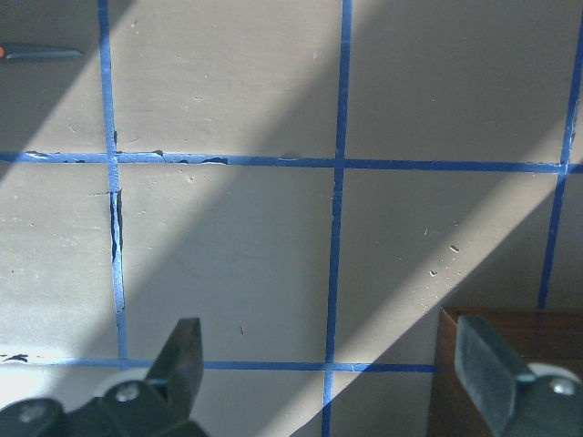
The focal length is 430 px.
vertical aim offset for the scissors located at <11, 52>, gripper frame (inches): 5.7 up
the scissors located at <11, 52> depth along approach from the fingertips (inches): 11.3
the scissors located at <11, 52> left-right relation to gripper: left
